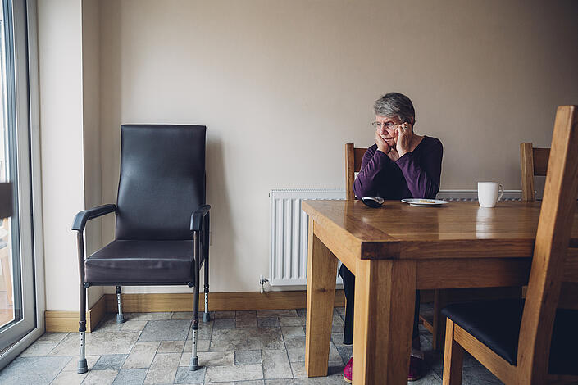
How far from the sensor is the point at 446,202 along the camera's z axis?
5.25 ft

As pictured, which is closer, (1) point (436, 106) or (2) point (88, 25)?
(2) point (88, 25)

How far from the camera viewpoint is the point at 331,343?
1990 mm

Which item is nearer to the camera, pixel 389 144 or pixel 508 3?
pixel 389 144

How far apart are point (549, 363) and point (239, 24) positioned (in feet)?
7.19

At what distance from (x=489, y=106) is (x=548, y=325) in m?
2.03

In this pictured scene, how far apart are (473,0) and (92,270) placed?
2709mm

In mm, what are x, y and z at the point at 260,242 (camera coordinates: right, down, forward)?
(-181, 318, 2441)

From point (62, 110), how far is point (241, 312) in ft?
4.97

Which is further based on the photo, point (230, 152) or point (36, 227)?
point (230, 152)

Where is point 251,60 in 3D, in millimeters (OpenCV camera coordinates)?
(-229, -802, 2346)

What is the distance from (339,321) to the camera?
89.8 inches

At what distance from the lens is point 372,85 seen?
245 centimetres

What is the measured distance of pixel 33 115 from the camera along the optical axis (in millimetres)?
1956

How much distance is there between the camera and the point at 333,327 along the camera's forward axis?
218 cm

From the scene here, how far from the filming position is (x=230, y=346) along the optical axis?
1947 millimetres

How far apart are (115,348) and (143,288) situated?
50cm

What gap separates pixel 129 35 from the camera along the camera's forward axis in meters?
2.26

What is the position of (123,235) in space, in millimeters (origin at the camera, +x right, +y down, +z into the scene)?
(-894, 232, 2090)

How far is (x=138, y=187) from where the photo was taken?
83.0 inches

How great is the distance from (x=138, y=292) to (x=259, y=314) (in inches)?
29.4
